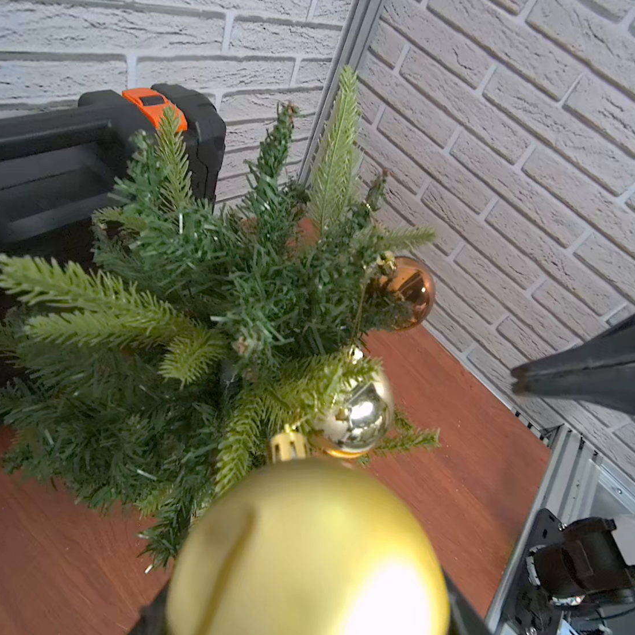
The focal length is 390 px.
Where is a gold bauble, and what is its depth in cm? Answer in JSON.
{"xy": [309, 599], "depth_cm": 6.4}
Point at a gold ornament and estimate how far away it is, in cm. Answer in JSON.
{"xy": [412, 281], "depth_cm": 24.9}
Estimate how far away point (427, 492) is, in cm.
57.7
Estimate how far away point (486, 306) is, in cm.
77.0
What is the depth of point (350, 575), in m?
0.066
